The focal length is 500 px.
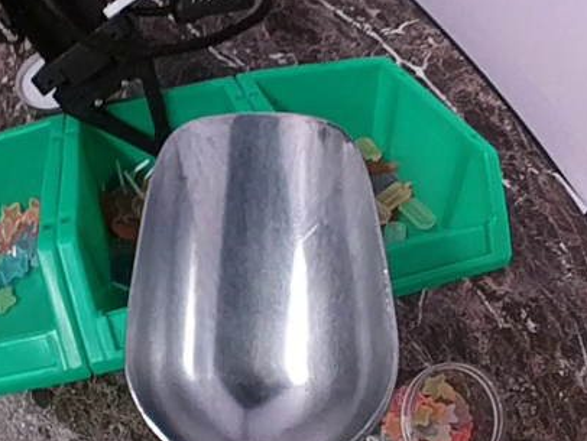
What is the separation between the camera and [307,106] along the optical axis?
36.7cm

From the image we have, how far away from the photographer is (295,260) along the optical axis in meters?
0.108

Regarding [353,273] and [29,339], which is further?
[29,339]

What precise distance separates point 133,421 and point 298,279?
10.99 inches

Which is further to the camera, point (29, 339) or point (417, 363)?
point (417, 363)

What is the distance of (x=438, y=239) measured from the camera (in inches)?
10.68

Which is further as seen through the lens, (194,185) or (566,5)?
(566,5)

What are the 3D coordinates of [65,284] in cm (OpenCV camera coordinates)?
(-10.7, 2.9, 21.6)

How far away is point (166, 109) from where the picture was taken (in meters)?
0.326

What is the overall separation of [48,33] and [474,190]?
27.4cm

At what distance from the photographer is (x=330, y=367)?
0.097 meters

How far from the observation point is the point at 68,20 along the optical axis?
255 millimetres

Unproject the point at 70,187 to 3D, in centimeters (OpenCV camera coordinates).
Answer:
(-11.9, -1.9, 24.6)

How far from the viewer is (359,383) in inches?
3.72

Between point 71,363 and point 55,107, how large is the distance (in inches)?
11.63

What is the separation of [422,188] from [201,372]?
0.279m

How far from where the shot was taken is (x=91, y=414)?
0.318 metres

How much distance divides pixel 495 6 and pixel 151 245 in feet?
1.942

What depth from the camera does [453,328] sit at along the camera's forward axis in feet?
1.358

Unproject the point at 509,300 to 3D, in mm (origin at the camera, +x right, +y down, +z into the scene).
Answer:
(208, 73, 441)

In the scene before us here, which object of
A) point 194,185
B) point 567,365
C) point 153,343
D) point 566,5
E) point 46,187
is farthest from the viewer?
point 566,5

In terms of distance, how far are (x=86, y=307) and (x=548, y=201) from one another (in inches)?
19.31

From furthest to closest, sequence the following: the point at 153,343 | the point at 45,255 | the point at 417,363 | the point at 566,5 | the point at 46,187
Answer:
the point at 566,5 > the point at 417,363 > the point at 46,187 > the point at 45,255 > the point at 153,343
